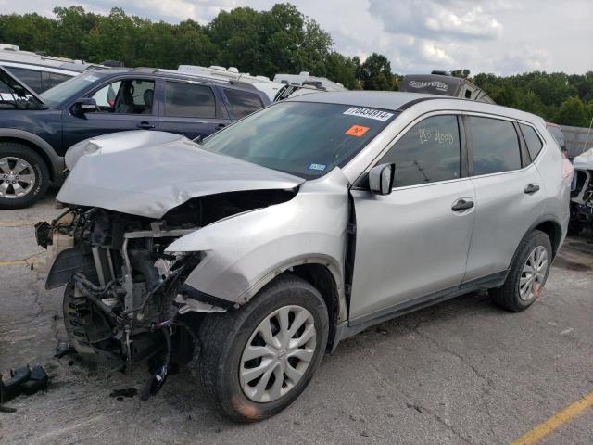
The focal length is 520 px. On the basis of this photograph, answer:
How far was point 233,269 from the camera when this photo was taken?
2441 mm

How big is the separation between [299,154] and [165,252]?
1.24 meters

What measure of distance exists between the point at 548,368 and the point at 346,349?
1494mm

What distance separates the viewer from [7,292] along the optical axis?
13.6ft

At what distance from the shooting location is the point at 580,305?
5.25 meters

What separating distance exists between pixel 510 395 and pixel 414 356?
677mm

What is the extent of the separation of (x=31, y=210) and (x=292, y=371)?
5.13m

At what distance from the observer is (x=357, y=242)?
9.80 feet

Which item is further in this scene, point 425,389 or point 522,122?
point 522,122

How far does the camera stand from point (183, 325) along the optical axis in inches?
101

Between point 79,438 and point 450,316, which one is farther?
point 450,316

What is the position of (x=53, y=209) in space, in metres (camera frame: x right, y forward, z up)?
(-3.18, 6.82, 0.16)

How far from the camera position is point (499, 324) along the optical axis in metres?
4.53

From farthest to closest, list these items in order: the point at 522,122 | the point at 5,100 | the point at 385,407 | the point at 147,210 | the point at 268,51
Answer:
the point at 268,51, the point at 5,100, the point at 522,122, the point at 385,407, the point at 147,210

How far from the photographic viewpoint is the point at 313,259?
281 centimetres

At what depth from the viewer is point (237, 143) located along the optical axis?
151 inches

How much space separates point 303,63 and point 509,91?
24393 mm

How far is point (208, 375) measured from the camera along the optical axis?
8.47 ft

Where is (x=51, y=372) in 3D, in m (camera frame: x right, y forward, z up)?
(-1.46, 3.11, -0.89)

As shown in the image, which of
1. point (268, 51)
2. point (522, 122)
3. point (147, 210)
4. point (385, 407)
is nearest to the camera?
point (147, 210)

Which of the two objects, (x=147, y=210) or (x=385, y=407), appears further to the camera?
(x=385, y=407)

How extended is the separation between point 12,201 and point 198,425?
5059 mm

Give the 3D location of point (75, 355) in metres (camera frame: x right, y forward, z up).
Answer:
(-1.38, 3.26, -0.83)
